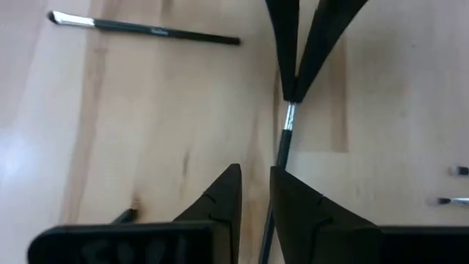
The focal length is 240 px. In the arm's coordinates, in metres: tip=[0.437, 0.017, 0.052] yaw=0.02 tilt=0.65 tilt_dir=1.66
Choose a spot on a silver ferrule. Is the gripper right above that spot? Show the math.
Silver ferrule: pixel (64, 18)
Spot straight below the gripper: (256, 183)
Gap right in the picture ≈ -0.138 m
Gap up in the picture ≈ 0.118 m
Picture right, in the arm's axes = (cos(yaw), sin(yaw)) = (cos(0.02), sin(0.02)) = (1.000, 0.020)
Picture up, in the arm's axes = (-sin(yaw), cos(yaw)) = (-0.020, 1.000)
Move = gap right · picture right + gap up · picture up = -0.138 · (1.000, 0.020) + 0.118 · (-0.020, 1.000) = (-0.140, 0.115) m
Target = tip + move = (0.437, 0.017) + (-0.140, 0.115) = (0.297, 0.132) m
Length of the move = √((-0.140)² + 0.115²) = 0.181 m
Lined up (within 0.02 m)? 0.181 ≥ 0.02, so no
